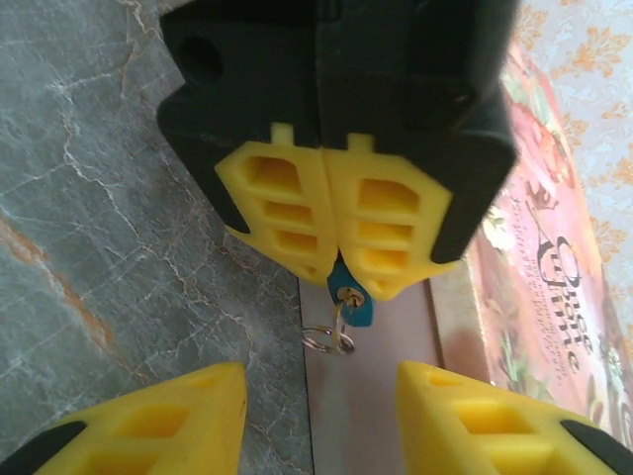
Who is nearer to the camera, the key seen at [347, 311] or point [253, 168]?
Of the key seen at [347, 311] and point [253, 168], nearest the camera position is point [253, 168].
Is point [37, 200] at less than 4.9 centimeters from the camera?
no
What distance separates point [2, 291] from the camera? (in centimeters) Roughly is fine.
Point [2, 291] lies at roughly 11 centimeters from the camera.
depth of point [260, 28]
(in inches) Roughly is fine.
The camera is separated from point [260, 28] by 2 inches.
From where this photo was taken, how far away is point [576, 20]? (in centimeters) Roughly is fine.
The depth of point [576, 20] is 45 centimeters.
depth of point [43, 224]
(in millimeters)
From where the picture was taken, point [43, 224] is about 118 millimeters away.
